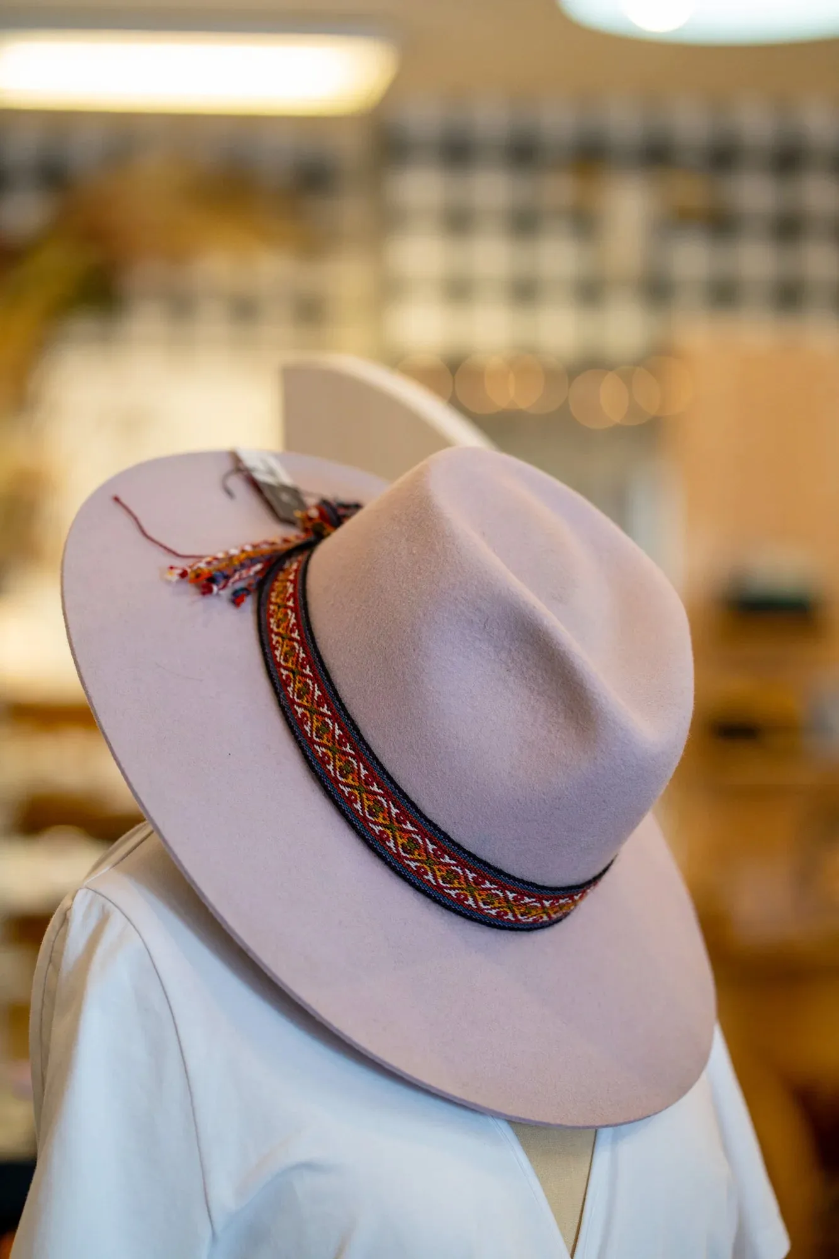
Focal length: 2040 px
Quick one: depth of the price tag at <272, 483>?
About 98.8 centimetres.

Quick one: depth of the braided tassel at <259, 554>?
About 92.9 centimetres.

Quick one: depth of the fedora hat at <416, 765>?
About 86.3 centimetres.

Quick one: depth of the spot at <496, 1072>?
About 86.4 centimetres.

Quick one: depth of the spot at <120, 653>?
About 87.0 centimetres.

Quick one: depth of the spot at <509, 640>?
About 86.1 centimetres.

